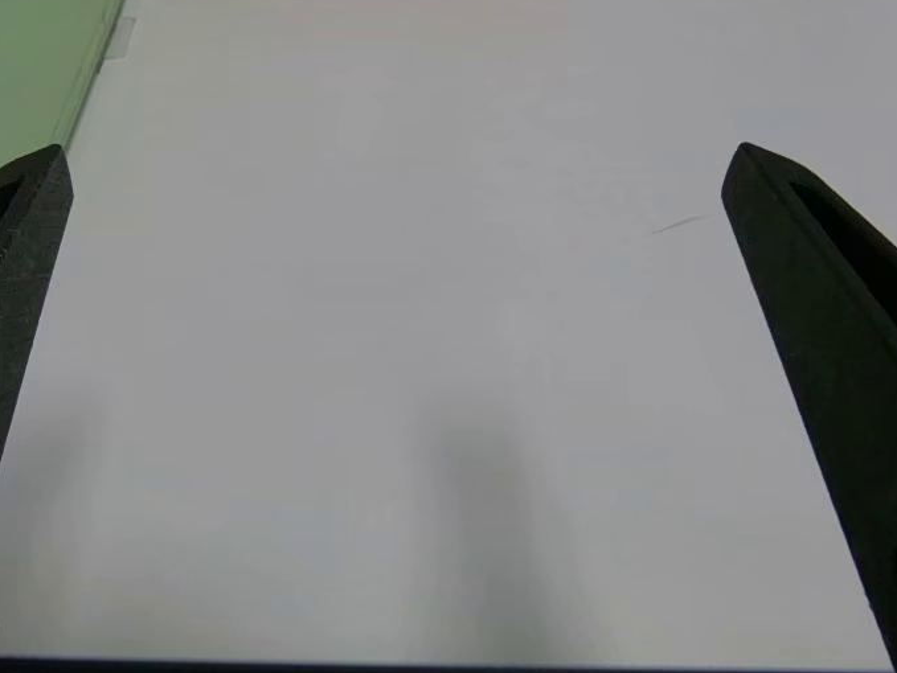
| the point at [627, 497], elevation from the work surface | 0.0 centimetres. |
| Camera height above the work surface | 18.6 centimetres. |
